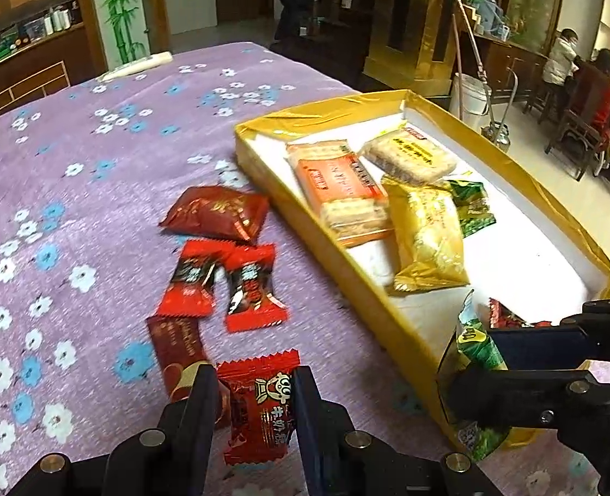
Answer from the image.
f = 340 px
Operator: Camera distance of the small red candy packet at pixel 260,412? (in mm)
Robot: Close to 103 millimetres.
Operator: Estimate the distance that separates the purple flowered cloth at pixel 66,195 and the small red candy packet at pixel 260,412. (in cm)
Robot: About 29.9 centimetres, straight-line.
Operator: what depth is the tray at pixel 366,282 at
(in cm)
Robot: Estimated at 18.1 centimetres.
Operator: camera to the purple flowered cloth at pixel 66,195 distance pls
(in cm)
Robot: That's 27.0 centimetres.
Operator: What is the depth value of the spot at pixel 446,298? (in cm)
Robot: The depth is 22.4 centimetres.
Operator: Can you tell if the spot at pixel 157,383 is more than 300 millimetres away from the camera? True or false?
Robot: False
